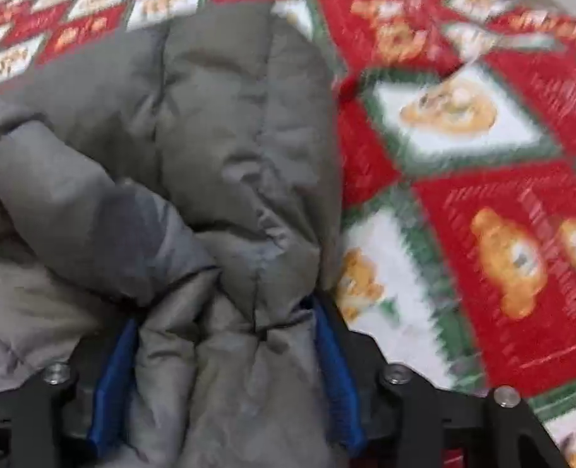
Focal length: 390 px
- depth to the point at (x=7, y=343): 97 mm
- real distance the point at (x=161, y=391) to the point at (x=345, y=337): 50 mm
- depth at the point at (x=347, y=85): 217 mm
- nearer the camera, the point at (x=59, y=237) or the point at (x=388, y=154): the point at (x=59, y=237)
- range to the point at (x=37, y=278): 108 mm
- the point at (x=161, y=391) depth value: 94 mm
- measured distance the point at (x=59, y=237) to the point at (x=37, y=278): 28 mm
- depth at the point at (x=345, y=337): 98 mm
